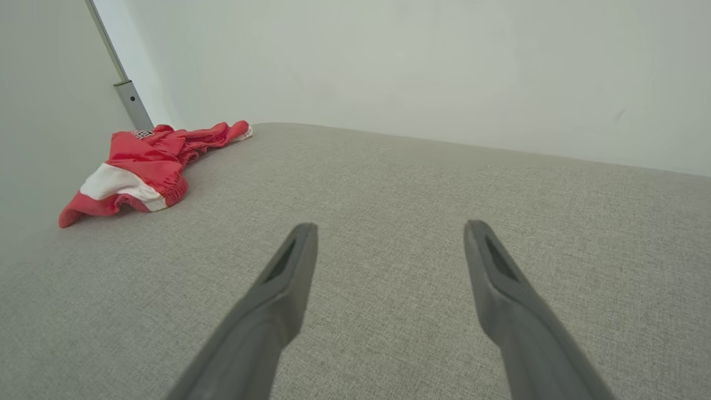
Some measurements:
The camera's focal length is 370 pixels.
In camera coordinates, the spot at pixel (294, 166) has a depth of 0.438 metres.
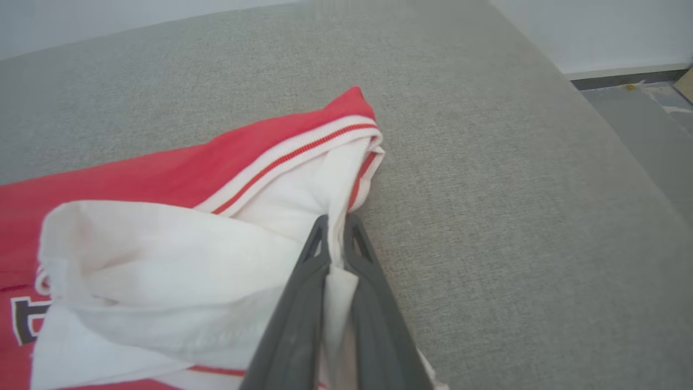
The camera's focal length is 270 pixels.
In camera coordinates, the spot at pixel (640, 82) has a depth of 0.644 metres.
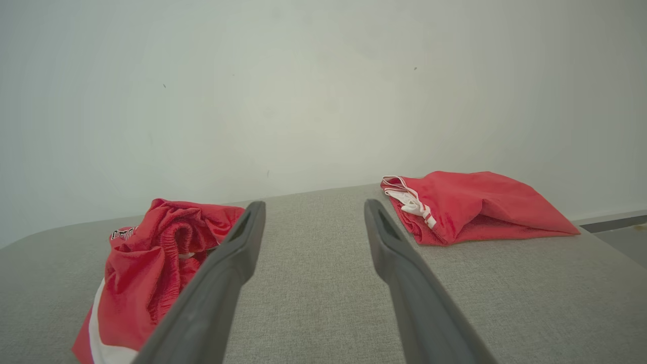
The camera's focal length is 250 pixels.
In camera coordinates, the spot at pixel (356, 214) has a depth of 0.385 metres.
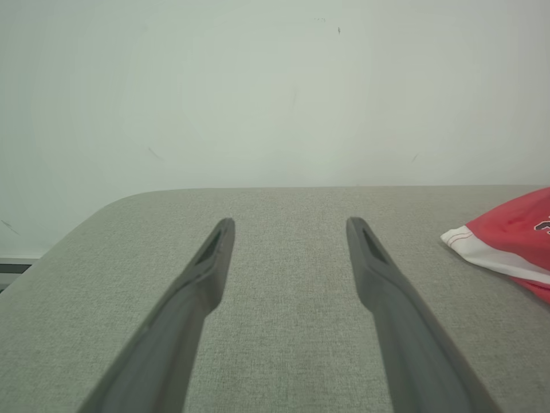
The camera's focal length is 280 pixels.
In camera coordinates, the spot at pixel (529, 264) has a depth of 0.228 metres.
